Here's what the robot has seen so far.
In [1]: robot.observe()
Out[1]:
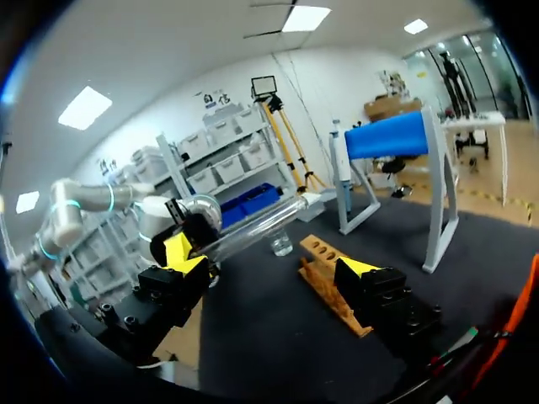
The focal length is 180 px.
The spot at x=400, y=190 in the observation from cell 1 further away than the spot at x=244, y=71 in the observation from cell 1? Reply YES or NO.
NO
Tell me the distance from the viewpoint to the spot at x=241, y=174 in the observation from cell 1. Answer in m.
approx. 1.84 metres
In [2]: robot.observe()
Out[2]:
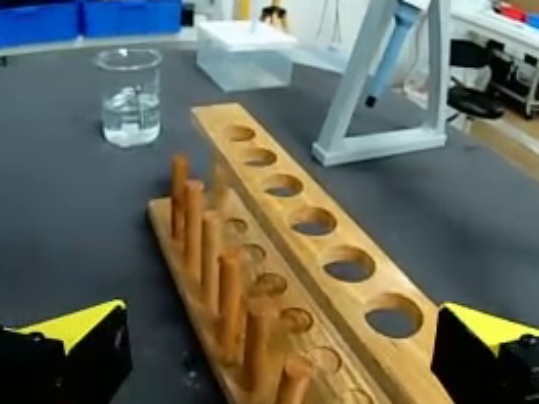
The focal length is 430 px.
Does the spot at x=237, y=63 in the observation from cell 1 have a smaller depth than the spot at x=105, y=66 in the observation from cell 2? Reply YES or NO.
NO
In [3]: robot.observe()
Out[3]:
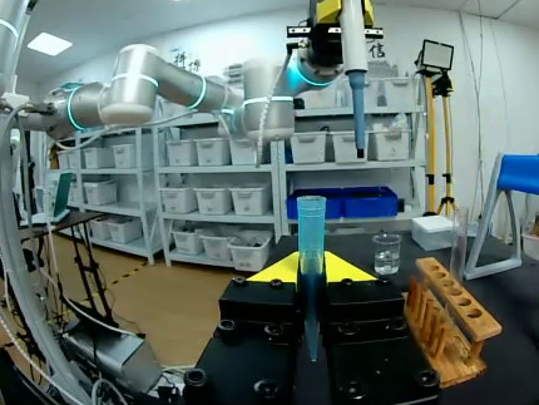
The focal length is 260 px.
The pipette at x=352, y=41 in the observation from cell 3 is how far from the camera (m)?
approx. 0.21 metres
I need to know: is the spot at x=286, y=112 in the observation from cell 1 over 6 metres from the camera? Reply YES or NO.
NO
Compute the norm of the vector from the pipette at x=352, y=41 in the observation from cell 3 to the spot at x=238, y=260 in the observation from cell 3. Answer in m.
approx. 2.06 metres
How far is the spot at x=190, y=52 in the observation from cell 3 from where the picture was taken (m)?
approx. 2.62 metres
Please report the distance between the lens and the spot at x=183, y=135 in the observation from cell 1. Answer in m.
approx. 2.13 metres
